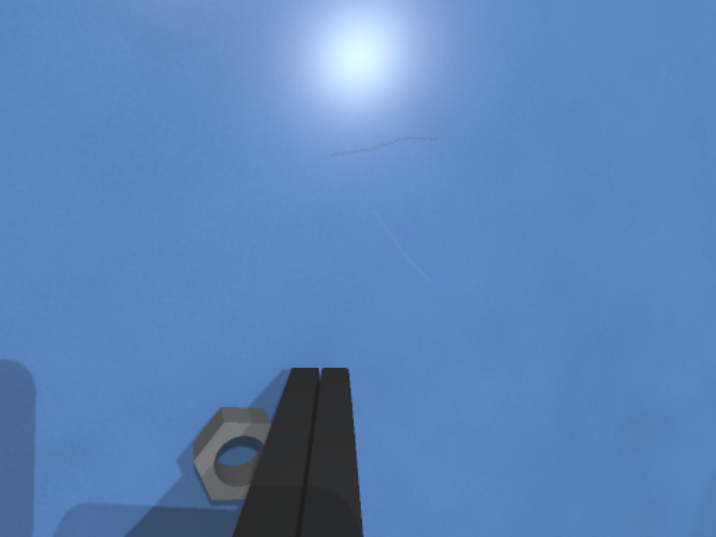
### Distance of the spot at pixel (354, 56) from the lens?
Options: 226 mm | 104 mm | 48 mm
104 mm

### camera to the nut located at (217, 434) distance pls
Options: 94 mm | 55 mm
94 mm

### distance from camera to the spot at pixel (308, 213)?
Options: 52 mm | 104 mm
104 mm

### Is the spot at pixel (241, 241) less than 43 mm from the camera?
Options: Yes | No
No

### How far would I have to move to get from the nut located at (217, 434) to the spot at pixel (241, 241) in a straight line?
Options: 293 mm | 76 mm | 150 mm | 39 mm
39 mm

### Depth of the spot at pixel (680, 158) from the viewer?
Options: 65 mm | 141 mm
141 mm

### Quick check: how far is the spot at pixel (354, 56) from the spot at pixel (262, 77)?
21 mm

